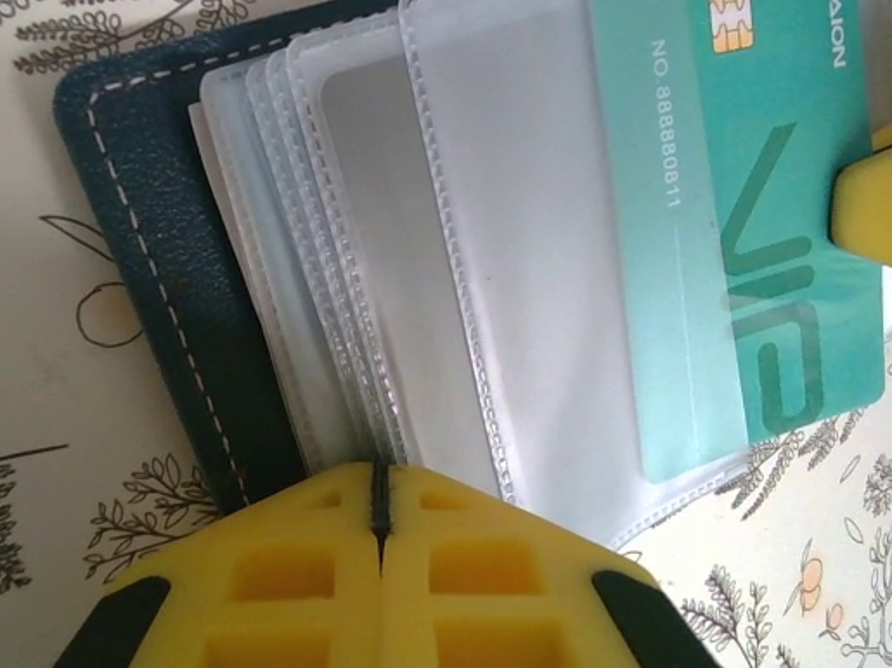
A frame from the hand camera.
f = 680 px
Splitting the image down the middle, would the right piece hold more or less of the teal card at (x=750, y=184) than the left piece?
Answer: More
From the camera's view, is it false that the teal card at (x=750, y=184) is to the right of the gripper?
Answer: No
